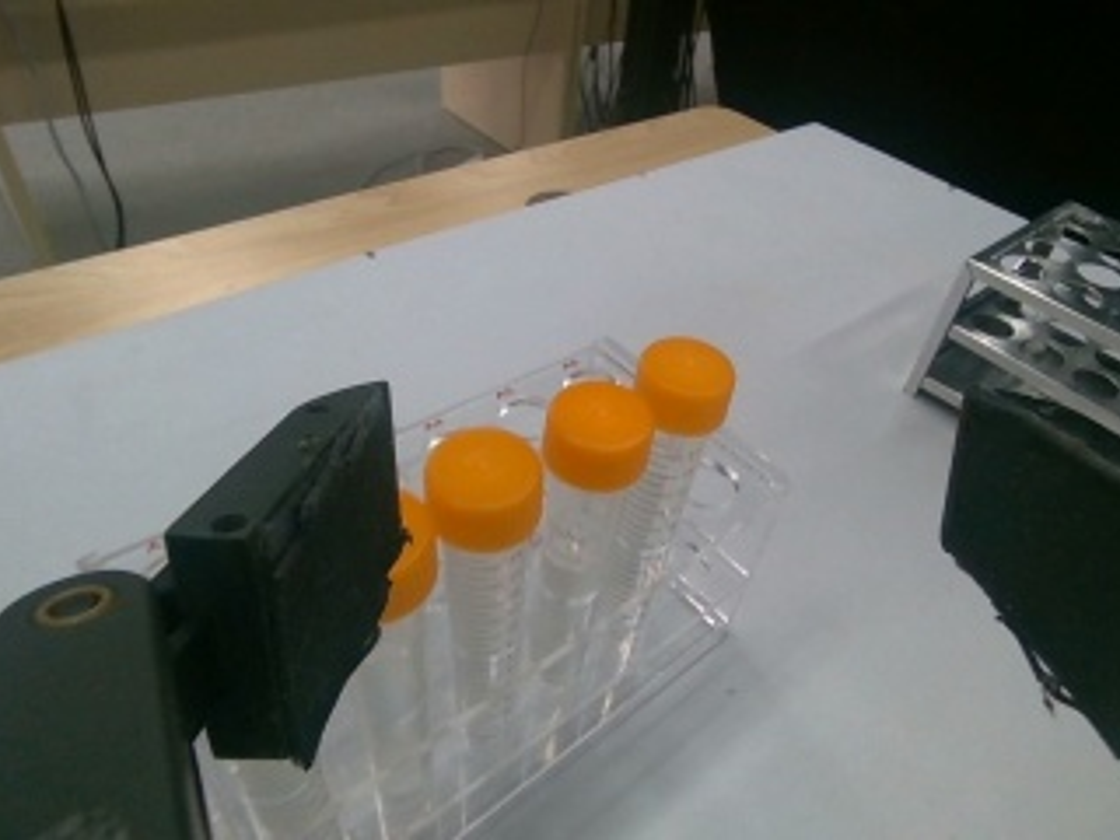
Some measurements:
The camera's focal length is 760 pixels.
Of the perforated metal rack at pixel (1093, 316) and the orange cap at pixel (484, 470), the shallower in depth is the orange cap.
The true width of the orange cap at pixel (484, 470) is 2 cm.
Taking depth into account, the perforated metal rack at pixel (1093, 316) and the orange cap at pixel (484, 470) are 27 cm apart.
